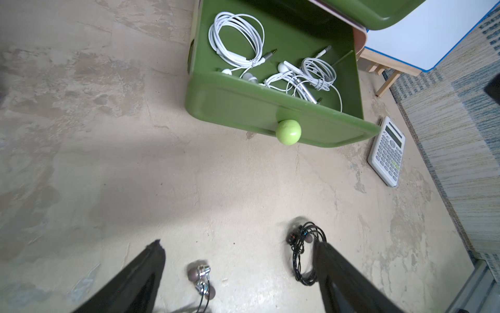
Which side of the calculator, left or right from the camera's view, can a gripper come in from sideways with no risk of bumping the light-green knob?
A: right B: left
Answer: A
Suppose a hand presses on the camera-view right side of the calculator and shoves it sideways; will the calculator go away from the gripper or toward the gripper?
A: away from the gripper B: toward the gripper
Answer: B
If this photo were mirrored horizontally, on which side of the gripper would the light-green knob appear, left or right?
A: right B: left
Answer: B
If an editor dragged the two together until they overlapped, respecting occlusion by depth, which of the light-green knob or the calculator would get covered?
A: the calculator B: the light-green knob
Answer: A
